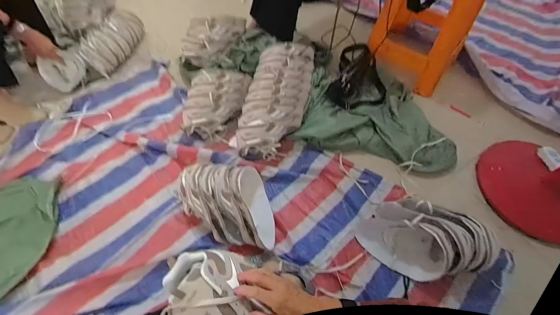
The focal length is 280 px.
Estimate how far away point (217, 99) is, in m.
1.010
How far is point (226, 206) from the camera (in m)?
0.785
